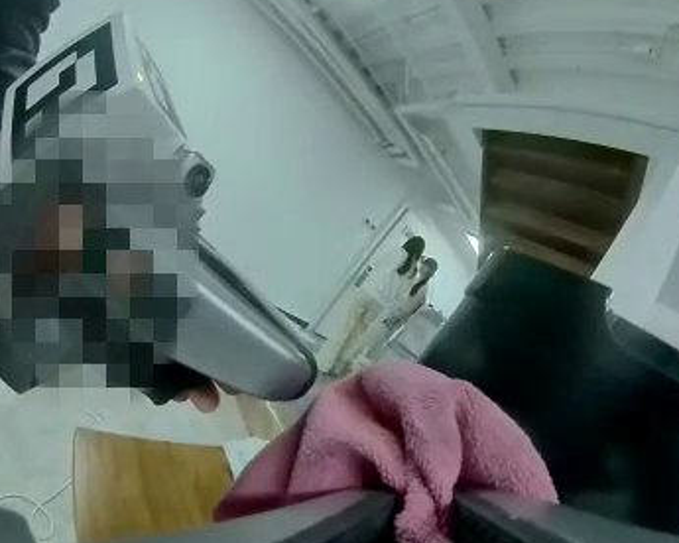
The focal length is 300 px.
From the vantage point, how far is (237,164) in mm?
2957

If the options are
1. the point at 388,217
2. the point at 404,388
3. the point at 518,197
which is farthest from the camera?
the point at 388,217

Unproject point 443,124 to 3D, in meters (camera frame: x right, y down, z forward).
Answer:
(0.884, -1.389, 2.591)

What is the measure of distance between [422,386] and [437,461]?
28 millimetres

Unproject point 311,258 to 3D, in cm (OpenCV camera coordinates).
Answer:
(-32.7, -15.3, 366.8)

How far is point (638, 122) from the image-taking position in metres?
1.01

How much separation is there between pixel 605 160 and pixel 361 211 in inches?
104.03

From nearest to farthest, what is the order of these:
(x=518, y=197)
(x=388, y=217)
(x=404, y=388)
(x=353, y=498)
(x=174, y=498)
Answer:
(x=353, y=498), (x=404, y=388), (x=174, y=498), (x=518, y=197), (x=388, y=217)

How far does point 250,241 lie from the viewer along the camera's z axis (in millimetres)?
3278

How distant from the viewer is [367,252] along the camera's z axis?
12.837ft

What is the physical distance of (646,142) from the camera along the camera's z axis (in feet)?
3.39

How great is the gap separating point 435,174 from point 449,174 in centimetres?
18.6

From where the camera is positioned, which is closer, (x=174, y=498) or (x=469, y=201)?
(x=174, y=498)

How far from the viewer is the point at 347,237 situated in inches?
148.01

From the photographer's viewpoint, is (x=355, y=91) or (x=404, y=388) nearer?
(x=404, y=388)

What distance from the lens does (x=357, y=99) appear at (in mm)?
3027

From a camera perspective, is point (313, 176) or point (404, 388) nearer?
point (404, 388)

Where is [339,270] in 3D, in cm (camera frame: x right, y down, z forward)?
(-0.2, -1.4, 388.0)

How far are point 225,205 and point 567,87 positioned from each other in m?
2.97

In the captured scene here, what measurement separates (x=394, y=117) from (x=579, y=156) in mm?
1823

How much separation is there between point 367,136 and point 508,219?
185.3 cm

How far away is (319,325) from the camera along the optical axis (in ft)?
12.99

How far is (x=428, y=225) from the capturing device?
4.07 metres
